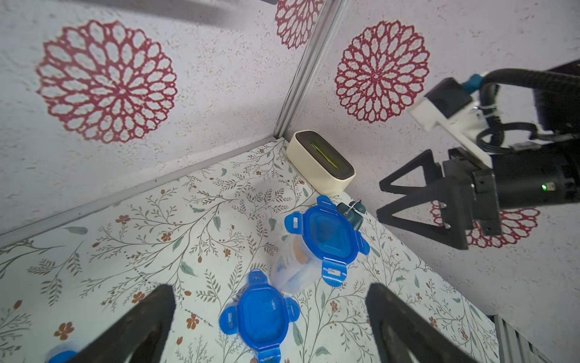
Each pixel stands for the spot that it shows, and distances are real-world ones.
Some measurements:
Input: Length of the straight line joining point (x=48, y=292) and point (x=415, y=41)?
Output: 74.2 cm
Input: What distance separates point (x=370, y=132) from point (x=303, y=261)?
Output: 41.8 cm
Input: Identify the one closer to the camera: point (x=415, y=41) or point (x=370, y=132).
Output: point (x=415, y=41)
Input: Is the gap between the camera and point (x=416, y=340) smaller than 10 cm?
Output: yes
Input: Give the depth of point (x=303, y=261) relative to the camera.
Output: 29.1 cm
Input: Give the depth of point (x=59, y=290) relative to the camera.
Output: 25.9 cm
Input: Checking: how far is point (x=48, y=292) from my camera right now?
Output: 25.4 cm
